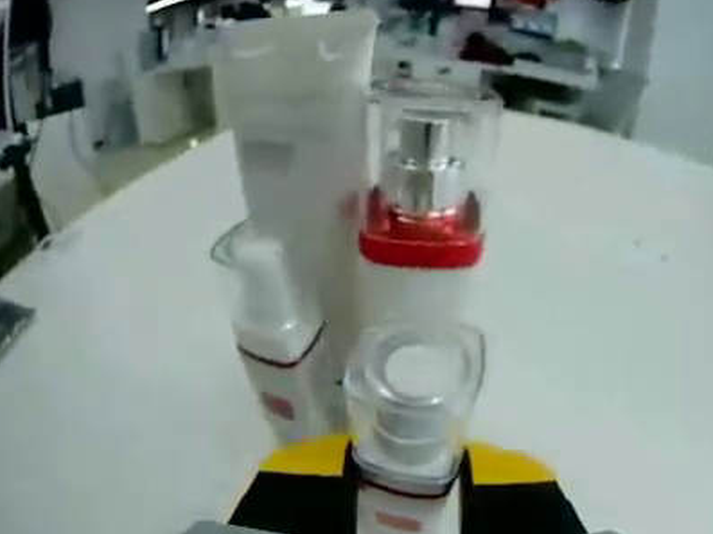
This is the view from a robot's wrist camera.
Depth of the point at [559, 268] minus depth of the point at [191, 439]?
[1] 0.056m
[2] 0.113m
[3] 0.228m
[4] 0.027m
2
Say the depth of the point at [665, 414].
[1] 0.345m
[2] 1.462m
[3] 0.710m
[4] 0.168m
4
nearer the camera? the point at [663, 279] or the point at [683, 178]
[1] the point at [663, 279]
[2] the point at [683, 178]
1
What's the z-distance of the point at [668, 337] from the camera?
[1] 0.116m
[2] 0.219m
2
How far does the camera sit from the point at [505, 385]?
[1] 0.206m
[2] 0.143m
1
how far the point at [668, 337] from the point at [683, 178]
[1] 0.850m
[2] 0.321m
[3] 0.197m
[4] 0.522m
4
